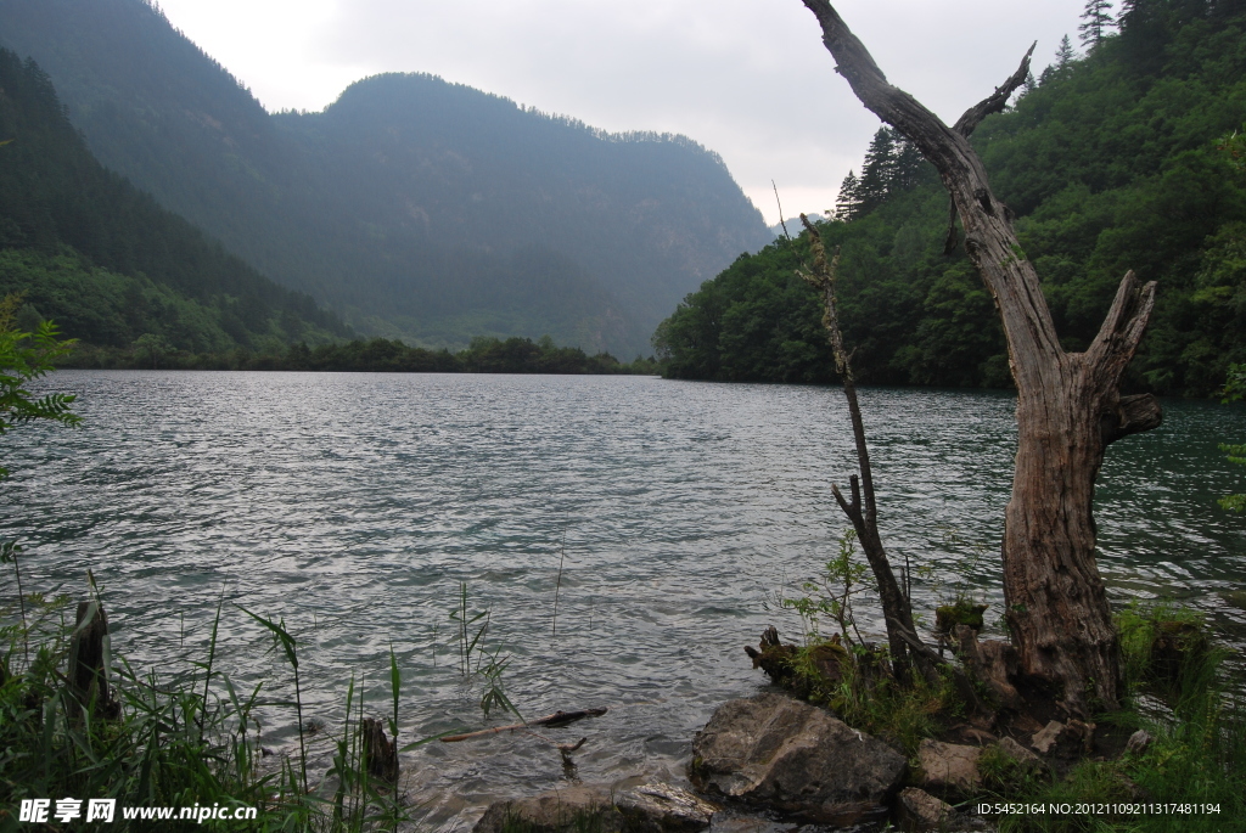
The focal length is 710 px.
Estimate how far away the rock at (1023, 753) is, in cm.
559.4
